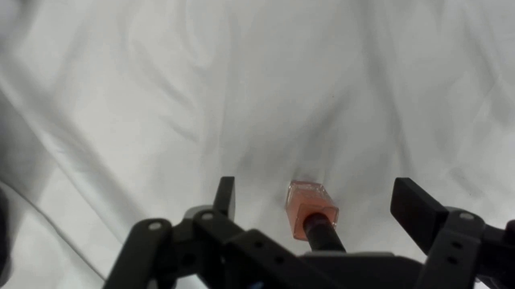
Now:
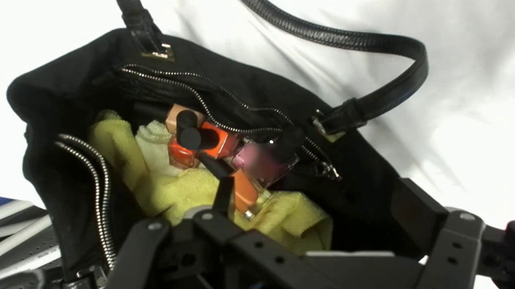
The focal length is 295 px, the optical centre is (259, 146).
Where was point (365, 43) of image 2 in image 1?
out of view
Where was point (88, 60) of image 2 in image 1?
out of view
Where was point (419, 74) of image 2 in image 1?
out of view
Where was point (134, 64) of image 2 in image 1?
out of view
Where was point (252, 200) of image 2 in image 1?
out of view
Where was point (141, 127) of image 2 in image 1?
out of view
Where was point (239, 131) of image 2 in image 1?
out of view
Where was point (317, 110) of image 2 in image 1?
out of view
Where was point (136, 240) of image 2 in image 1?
on the gripper
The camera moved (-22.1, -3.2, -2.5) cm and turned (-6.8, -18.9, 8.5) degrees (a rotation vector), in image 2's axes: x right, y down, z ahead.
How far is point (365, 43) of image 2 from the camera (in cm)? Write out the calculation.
Same point in image 1: out of view, so can't triangulate
Depth ≈ 24.8 cm
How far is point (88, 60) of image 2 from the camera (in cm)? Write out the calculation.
Same point in image 1: out of view, so can't triangulate
Depth ≈ 19.6 cm
